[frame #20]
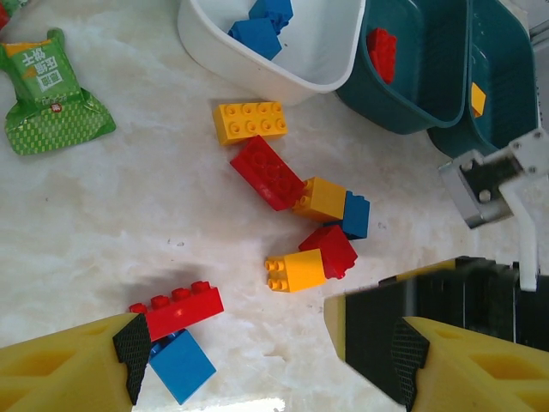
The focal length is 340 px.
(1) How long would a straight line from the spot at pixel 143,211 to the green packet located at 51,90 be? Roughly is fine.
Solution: 10 cm
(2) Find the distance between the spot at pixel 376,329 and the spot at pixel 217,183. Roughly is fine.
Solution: 19 cm
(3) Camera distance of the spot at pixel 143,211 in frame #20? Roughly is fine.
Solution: 26 cm
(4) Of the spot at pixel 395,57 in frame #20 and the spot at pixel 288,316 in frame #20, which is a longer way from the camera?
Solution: the spot at pixel 395,57 in frame #20
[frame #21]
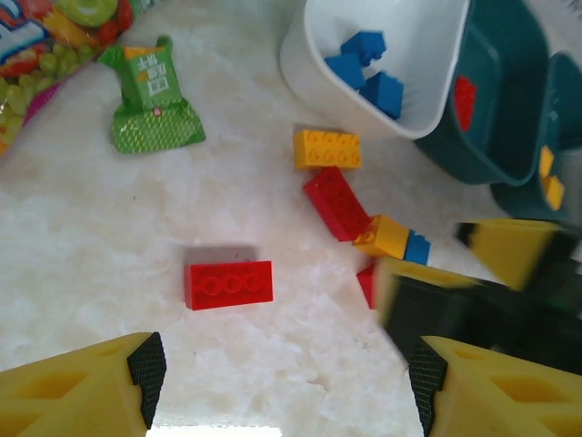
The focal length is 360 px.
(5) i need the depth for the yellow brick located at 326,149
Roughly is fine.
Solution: 33 cm
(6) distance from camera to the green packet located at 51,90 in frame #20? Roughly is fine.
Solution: 23 cm
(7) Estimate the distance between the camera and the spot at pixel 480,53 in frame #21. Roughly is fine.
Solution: 49 cm
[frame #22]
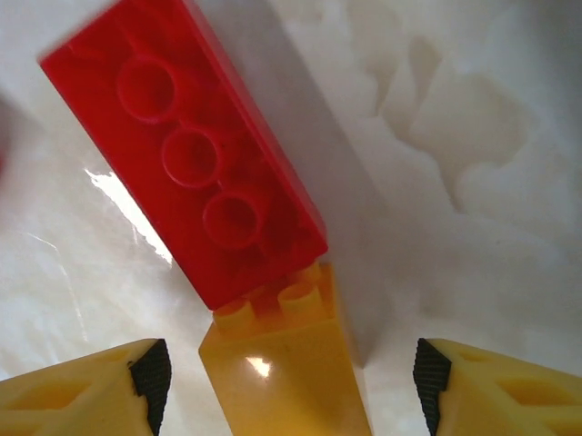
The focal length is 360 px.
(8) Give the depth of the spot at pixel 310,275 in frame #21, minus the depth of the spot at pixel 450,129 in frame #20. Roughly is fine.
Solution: -10 cm
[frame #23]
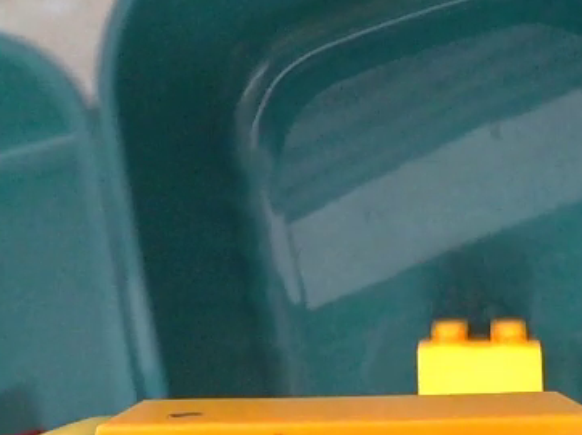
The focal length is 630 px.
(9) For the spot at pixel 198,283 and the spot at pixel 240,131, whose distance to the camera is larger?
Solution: the spot at pixel 240,131
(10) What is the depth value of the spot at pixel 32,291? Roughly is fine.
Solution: 24 cm
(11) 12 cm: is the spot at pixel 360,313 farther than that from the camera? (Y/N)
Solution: Y
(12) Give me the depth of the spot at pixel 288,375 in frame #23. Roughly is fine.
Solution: 21 cm
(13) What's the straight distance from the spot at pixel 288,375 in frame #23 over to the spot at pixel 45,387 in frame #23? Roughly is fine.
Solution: 9 cm
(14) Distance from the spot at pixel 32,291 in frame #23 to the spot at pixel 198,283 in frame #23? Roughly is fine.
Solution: 9 cm
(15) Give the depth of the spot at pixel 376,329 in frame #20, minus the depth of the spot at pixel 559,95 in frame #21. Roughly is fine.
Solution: -38 cm
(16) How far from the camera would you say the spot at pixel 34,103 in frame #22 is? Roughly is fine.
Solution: 10 cm
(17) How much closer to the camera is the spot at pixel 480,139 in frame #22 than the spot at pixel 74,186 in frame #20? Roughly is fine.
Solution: 15 cm
